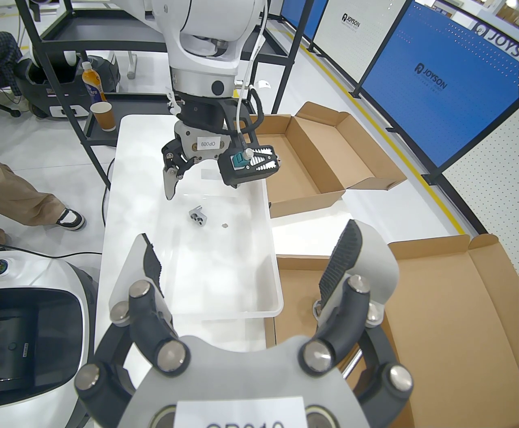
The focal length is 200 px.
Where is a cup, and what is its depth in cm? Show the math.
Position in the image: (103, 112)
Edges: (100, 102), (106, 131)
Apparent size = √((106 − 100)² + (131 − 102)²) = 30 px
True size ≈ 11.6 cm
Distance from the camera = focal length × true size ÷ apparent size = 200 × 11.6 ÷ 30 = 77.3 cm
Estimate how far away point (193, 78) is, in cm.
20.6
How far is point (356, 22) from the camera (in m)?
2.087
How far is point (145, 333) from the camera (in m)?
0.065
